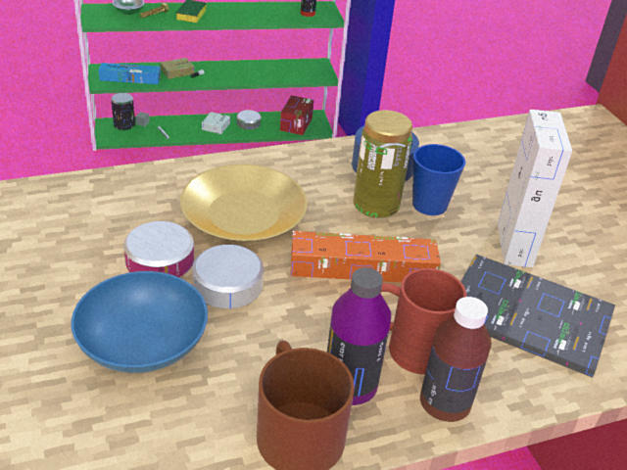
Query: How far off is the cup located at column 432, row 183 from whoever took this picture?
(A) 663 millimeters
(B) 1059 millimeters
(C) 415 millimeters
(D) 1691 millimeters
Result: (B)
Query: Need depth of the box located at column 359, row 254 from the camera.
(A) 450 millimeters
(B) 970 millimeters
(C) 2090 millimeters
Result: (B)
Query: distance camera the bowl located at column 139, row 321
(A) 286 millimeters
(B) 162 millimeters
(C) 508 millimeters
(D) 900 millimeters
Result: (D)
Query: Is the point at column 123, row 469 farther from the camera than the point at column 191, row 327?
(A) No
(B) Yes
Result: (A)
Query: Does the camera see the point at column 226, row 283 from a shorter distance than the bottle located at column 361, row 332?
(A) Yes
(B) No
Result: (B)
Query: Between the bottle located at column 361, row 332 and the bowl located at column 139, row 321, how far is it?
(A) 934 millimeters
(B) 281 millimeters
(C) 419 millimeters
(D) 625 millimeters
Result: (B)
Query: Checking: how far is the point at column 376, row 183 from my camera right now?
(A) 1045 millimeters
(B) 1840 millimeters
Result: (A)
